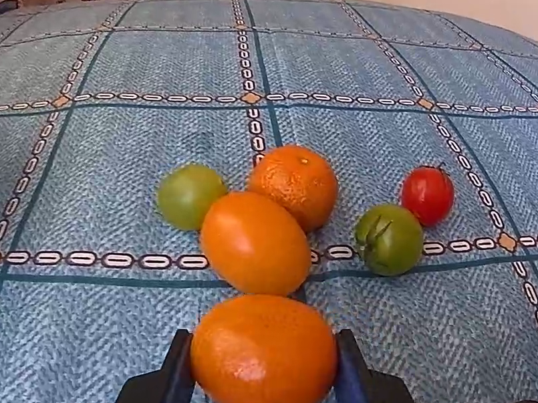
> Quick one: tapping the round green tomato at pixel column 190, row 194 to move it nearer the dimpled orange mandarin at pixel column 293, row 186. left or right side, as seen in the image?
left
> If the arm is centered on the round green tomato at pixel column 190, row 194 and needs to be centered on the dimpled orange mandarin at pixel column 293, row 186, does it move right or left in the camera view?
right
